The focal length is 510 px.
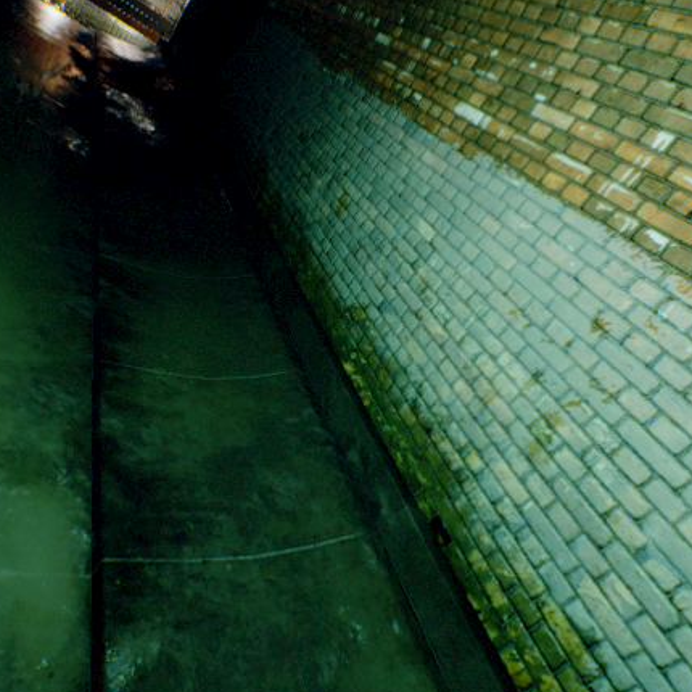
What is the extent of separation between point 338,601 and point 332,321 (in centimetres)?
192

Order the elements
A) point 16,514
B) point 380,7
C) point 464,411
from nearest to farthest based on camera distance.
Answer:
point 16,514 → point 464,411 → point 380,7

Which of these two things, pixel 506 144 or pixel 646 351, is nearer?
pixel 646 351

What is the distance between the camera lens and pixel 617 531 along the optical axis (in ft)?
7.22

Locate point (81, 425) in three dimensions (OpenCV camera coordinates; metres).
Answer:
(-1.45, 0.43, 2.72)

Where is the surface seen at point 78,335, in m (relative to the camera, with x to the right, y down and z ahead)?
(-1.75, -0.07, 3.21)

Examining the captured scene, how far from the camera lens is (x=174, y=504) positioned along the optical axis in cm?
257

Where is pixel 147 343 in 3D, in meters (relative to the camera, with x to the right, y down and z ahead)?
(-1.35, -0.03, 3.37)

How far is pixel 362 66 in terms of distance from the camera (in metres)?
4.50

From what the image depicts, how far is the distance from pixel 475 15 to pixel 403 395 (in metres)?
2.66

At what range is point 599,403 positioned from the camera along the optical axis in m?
2.36

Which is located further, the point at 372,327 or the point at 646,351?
the point at 372,327

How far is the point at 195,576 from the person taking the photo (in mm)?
2358

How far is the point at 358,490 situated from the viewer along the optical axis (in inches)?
121

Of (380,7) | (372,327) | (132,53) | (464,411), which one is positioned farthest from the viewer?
(132,53)

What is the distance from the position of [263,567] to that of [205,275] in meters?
2.61

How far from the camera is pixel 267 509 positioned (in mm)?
2814

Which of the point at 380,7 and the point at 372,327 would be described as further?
the point at 380,7

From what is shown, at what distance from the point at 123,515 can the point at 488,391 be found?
1.88 metres

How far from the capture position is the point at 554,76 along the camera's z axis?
290cm

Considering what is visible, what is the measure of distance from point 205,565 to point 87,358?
59.7 inches

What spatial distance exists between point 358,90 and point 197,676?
14.3 ft

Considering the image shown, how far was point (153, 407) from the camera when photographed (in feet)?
9.75
